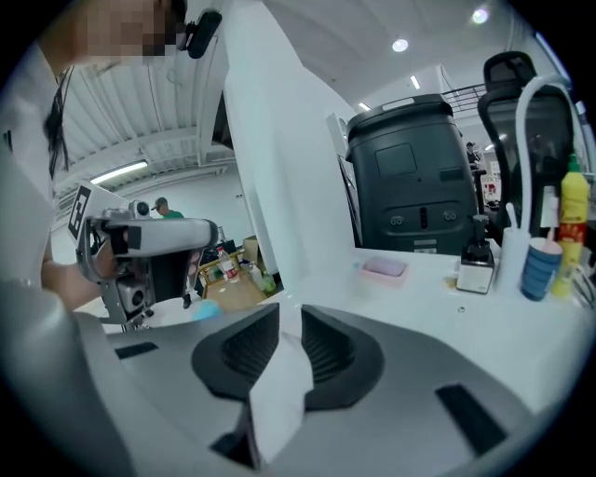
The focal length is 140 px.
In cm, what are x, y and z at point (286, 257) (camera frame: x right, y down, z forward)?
(-2.4, 6.9, 49.0)

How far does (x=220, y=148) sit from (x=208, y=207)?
1417 millimetres

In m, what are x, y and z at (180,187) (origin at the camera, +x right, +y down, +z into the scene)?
(-2.682, -1.194, 2.715)

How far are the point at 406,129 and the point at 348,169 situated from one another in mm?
632

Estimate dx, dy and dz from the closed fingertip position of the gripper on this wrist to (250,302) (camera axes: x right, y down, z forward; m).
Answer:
(-0.177, 0.229, 0.464)

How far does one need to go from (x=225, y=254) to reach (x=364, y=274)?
0.739 metres

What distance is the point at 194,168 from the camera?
2.734 meters

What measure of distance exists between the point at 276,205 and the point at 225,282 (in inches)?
26.41

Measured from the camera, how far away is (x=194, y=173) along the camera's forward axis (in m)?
2.744

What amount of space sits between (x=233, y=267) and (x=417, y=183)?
100.5cm

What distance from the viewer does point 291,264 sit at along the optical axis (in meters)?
0.480

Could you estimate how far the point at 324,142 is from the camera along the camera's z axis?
16.36 inches

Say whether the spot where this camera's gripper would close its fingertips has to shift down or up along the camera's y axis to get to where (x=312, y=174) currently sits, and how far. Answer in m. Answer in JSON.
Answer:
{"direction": "up", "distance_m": 0.237}

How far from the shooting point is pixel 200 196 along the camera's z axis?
3.002m

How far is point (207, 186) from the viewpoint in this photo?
3.073 metres

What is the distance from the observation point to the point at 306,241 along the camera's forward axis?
0.382m

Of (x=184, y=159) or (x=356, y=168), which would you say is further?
(x=184, y=159)

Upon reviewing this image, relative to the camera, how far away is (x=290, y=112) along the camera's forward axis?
1.115 feet

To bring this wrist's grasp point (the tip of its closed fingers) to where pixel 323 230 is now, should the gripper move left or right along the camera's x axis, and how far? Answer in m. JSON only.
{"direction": "right", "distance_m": 0.098}

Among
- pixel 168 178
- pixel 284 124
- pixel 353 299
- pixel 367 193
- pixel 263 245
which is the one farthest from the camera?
pixel 168 178

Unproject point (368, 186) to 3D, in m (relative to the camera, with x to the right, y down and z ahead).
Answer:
(0.338, -0.230, 0.568)

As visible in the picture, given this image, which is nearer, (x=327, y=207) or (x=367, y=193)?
(x=327, y=207)

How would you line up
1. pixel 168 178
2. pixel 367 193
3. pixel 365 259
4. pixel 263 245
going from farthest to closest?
pixel 168 178 → pixel 263 245 → pixel 367 193 → pixel 365 259

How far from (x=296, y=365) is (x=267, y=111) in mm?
572

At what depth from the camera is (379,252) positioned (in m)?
0.385

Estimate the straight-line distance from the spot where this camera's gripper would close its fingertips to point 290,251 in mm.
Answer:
348
